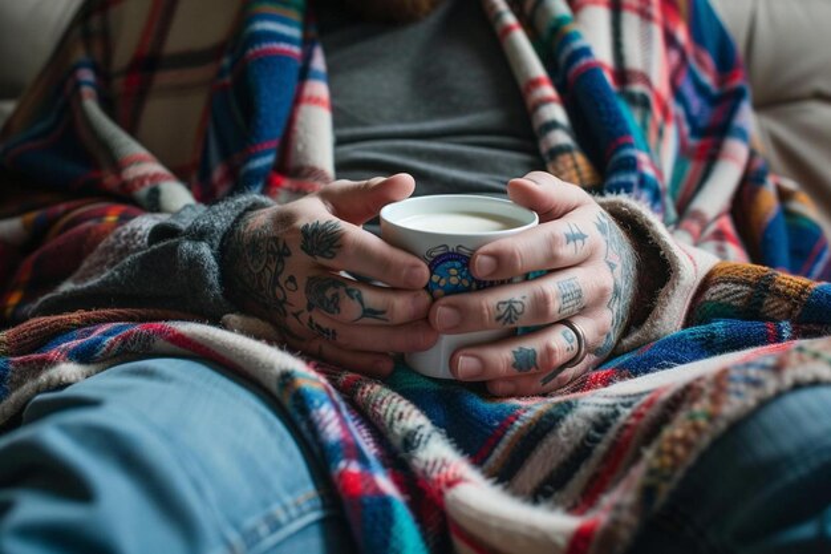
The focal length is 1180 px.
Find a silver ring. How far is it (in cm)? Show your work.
Position in the image: (579, 344)
Edges: (574, 322), (576, 364)
Size in the image = √((576 - 574)² + (364 - 322)²) = 42 px
True size ≈ 2.3 cm
Distance from the camera = focal length × true size / size in the image = 1180 × 2.3 / 42 = 64.6 cm
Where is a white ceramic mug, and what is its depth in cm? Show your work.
Position in the image: (452, 254)
Edges: (438, 376), (457, 194)
Size in the image = √((457 - 438)² + (376 - 194)²) = 183 px
True size ≈ 9.3 cm
Distance from the camera = focal length × true size / size in the image = 1180 × 9.3 / 183 = 60.0 cm
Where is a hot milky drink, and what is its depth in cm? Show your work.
Position in the image: (459, 222)
Edges: (398, 222), (522, 223)
Size in the image = √((522 - 398)² + (223 - 222)²) = 124 px
True size ≈ 6.4 cm
Distance from the camera = focal length × true size / size in the image = 1180 × 6.4 / 124 = 60.9 cm
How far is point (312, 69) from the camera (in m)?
0.92
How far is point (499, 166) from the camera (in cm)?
87.5
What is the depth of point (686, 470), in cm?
49.7
